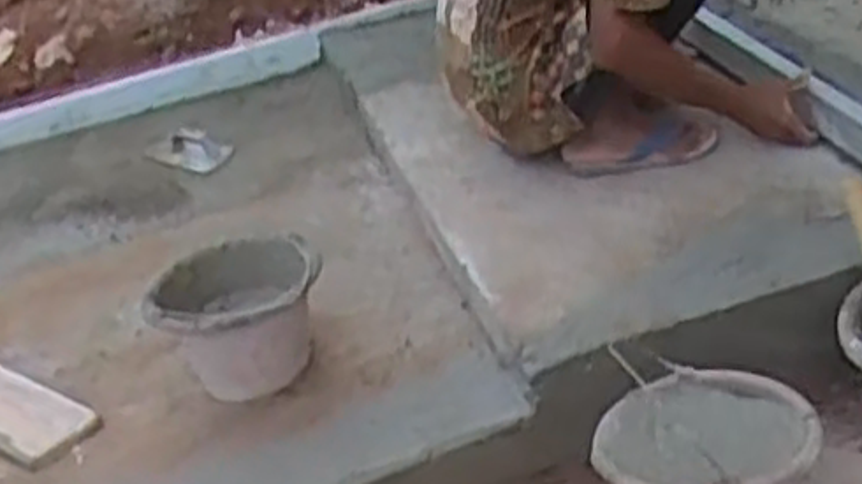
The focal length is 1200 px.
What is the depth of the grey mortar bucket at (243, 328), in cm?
184.4
